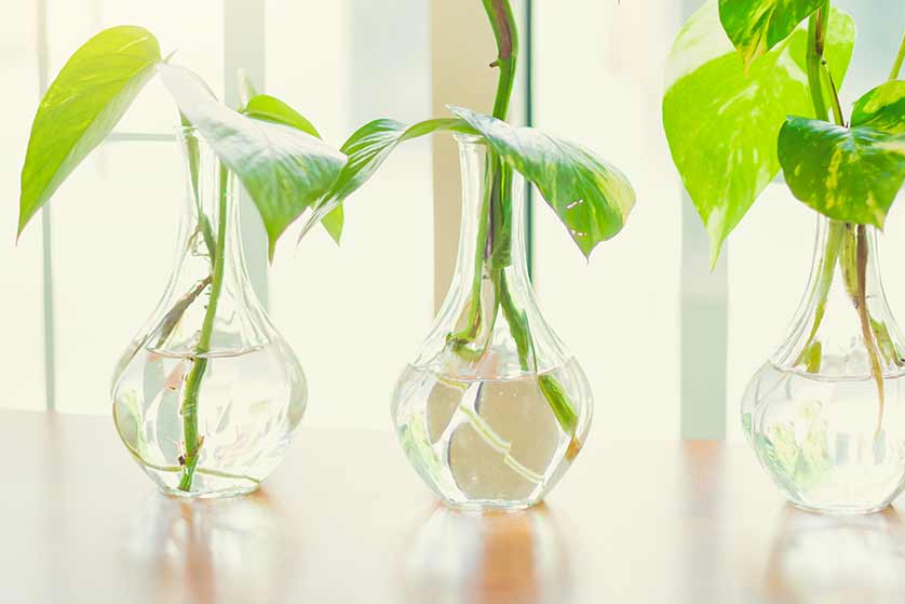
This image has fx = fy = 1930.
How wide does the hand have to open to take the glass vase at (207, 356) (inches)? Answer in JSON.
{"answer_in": 3.1}
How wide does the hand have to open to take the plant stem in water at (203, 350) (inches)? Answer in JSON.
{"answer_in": 0.2}
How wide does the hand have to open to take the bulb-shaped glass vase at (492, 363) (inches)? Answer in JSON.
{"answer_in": 2.9}
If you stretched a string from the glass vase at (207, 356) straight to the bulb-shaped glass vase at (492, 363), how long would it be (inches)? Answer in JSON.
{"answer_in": 4.9}
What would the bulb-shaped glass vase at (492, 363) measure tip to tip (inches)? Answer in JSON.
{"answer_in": 6.3}
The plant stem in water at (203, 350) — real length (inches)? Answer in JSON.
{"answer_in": 5.6}
